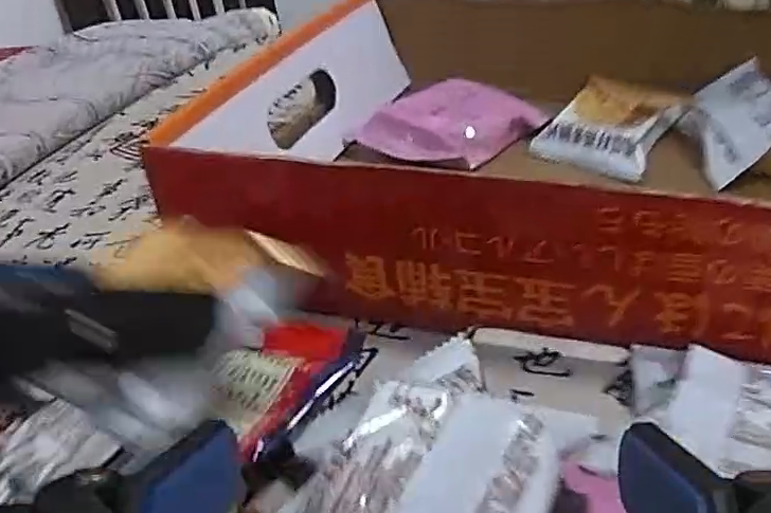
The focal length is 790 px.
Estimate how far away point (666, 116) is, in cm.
38.8
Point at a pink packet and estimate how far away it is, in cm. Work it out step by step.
Pixel: (462, 124)
Endpoints: (374, 114), (532, 131)
Span in pixels = √((532 - 374)² + (131 - 114)²) = 159 px
Real span ≈ 8.3 cm
Distance = focal length × real span / span in pixels = 790 × 8.3 / 159 = 41.2 cm
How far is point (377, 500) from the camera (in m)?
0.171
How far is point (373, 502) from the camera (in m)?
0.171
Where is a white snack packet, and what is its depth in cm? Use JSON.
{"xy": [432, 506], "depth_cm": 17.1}
